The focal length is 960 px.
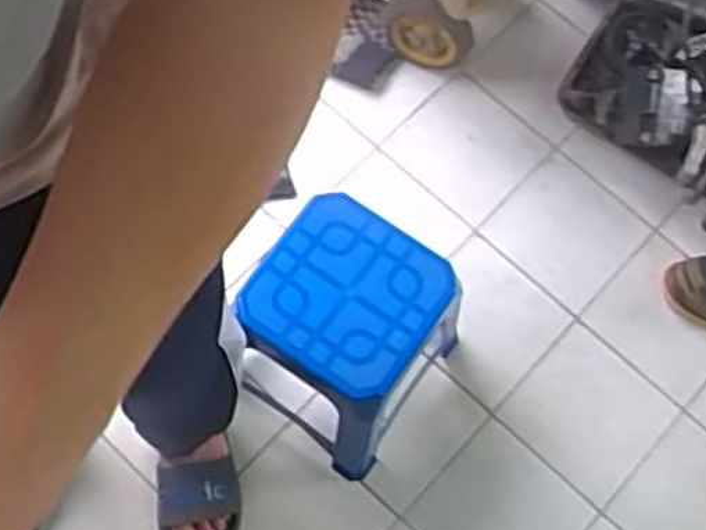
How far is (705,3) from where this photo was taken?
1.330 metres

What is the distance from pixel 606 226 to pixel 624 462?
334 mm

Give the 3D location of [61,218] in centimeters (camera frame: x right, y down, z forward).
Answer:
(-11.1, -1.7, 36.3)

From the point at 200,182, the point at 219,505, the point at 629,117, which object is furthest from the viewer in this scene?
the point at 629,117

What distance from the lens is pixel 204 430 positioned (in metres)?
1.190

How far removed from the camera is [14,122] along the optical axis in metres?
0.396

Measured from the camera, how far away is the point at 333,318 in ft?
3.596

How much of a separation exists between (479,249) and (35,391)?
1065 millimetres

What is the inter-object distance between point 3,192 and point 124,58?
112 mm

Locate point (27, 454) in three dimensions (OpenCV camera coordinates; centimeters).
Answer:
(-12.7, 7.4, 36.6)

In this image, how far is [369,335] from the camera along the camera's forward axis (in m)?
1.081

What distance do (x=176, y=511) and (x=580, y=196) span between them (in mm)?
710

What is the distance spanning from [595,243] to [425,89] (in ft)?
1.122

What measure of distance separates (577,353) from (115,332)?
3.388ft

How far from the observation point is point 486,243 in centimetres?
138.4

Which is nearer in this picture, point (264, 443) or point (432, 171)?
point (264, 443)

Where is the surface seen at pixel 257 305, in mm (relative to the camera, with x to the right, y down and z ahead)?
(-109, 47, 1088)

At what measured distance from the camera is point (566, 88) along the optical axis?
4.711 ft

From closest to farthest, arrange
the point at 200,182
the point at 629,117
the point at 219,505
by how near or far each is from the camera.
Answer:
the point at 200,182 → the point at 219,505 → the point at 629,117

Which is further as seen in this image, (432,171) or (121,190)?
(432,171)

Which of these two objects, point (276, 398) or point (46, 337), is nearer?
point (46, 337)

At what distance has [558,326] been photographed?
4.360ft

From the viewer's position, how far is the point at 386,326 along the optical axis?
1087 millimetres
